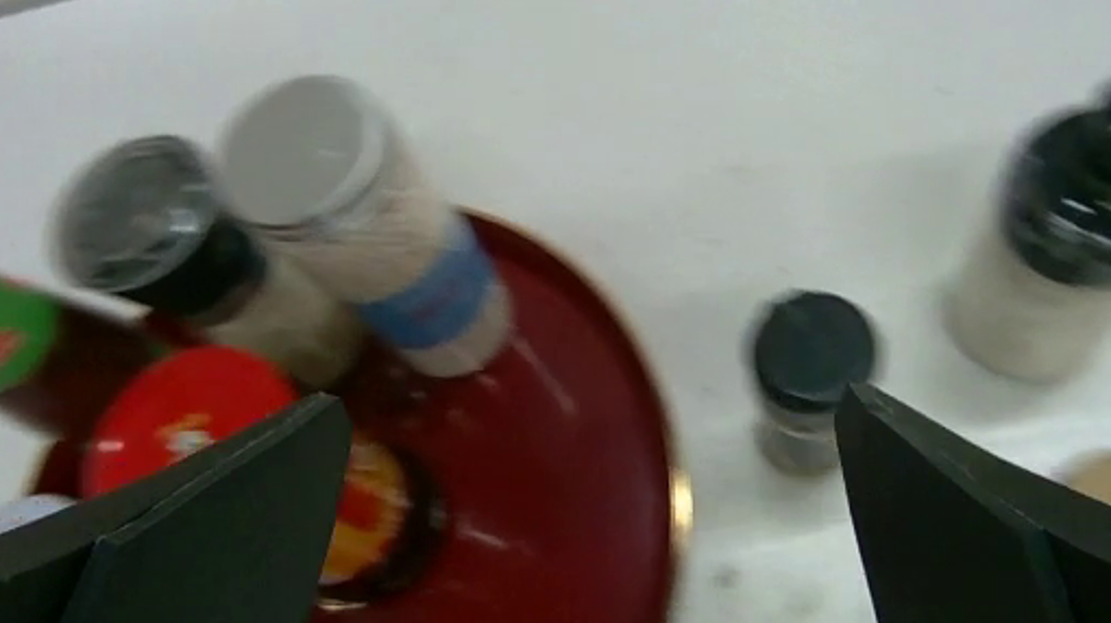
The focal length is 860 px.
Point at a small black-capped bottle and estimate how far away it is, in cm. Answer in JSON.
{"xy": [1101, 188], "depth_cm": 25.5}
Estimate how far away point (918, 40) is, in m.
0.43
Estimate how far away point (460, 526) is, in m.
0.37
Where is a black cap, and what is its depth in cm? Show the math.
Location: (815, 345)
Edges: (752, 352), (874, 352)
Size in the image = 874 - 752 = 122 px
Physical size ≈ 3.7 cm
Distance from the camera = focal length · physical size / size in the image = 860 · 3.7 / 122 = 26.1 cm
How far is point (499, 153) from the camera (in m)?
0.45
